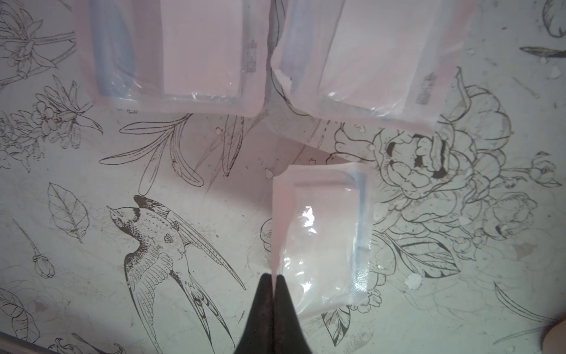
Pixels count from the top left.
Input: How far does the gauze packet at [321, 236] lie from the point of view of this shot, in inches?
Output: 5.4 inches.
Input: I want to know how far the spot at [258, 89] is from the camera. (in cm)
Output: 12.3 centimeters.
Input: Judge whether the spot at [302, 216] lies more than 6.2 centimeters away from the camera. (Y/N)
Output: Y.
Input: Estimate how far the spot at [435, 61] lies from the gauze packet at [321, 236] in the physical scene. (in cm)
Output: 12.2 centimeters.
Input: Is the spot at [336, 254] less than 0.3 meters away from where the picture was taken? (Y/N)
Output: Y.
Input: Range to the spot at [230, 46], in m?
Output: 0.120 meters.
